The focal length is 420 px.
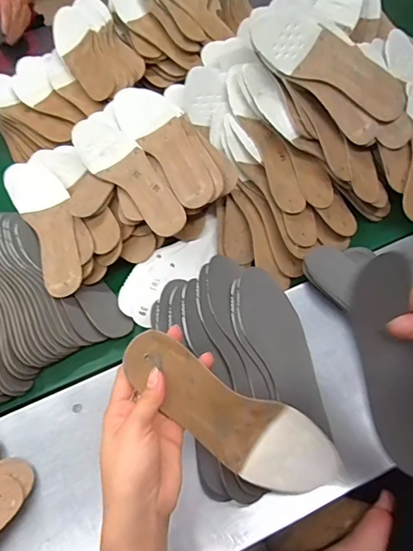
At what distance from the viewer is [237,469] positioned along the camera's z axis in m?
0.410

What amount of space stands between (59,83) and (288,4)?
18.07 inches

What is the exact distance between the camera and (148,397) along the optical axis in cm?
35.2

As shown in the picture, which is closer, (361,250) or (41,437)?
(41,437)

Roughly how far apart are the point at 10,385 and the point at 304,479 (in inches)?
14.52

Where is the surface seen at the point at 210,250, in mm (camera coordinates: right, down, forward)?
(5, -38, 631)

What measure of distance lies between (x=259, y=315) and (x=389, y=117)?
0.367 meters

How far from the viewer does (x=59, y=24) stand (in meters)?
0.841

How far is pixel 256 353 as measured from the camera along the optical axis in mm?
520

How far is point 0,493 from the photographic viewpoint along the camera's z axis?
44.8 centimetres

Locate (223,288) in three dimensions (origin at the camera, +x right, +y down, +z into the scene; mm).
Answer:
(22, 17, 550)

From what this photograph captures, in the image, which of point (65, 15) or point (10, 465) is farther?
point (65, 15)

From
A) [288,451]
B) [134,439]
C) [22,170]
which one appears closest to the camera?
[134,439]

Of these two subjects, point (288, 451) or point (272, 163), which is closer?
point (288, 451)

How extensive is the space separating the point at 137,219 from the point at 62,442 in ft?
1.003

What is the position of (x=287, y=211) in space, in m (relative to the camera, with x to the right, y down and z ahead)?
(0.118, -0.093, 0.613)

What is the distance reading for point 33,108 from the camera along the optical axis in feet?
2.675

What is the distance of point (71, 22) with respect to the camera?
83.7 centimetres

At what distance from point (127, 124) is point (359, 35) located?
43.0cm

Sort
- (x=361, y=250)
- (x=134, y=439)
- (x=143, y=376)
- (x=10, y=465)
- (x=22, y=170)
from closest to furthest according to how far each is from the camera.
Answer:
(x=134, y=439) → (x=143, y=376) → (x=10, y=465) → (x=361, y=250) → (x=22, y=170)

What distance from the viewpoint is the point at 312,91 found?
635mm

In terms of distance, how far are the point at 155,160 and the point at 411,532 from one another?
1.965 feet

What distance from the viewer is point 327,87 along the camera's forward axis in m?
0.633
